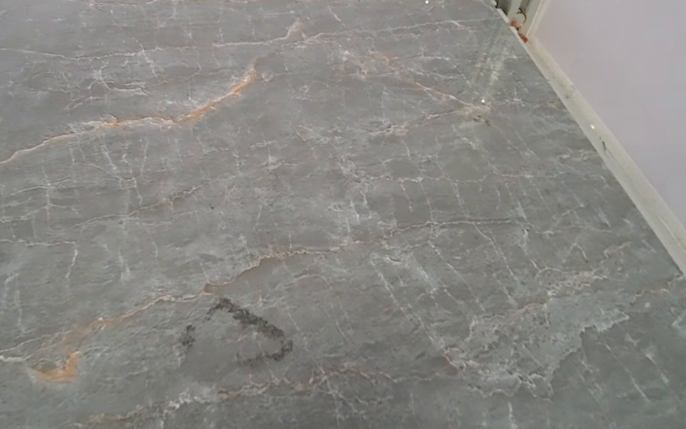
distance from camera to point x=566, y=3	17.2 in
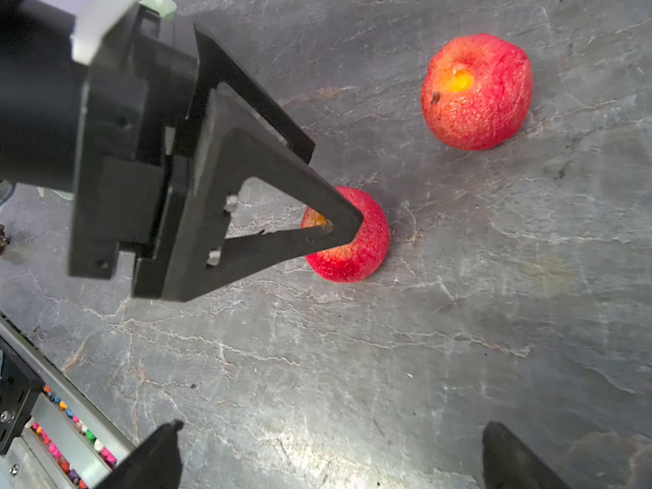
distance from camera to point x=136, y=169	3.9 in
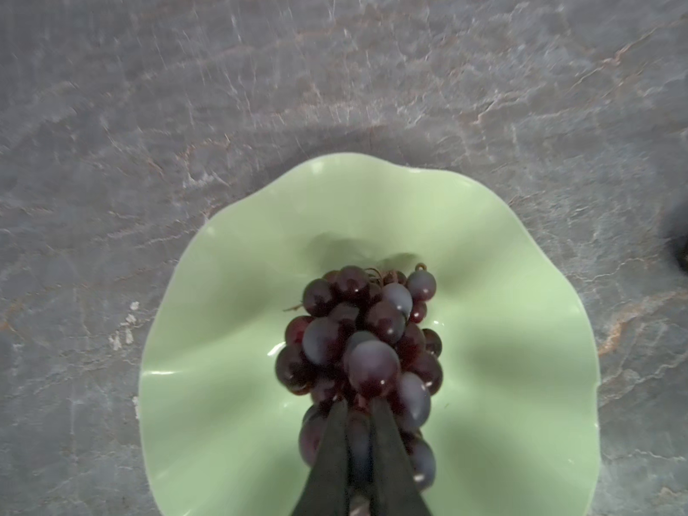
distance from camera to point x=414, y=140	8.3 in
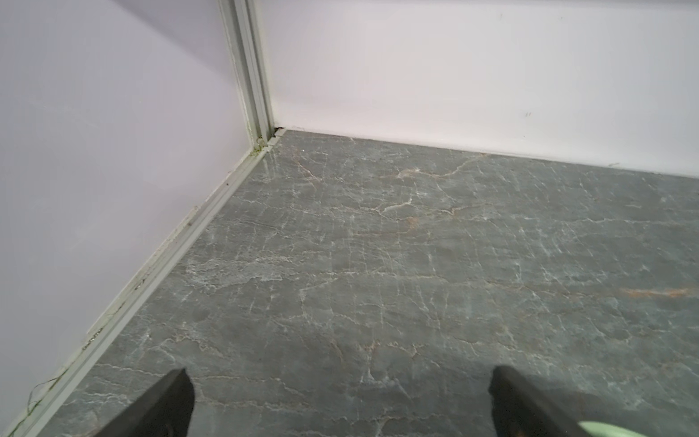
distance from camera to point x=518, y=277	11.1 in
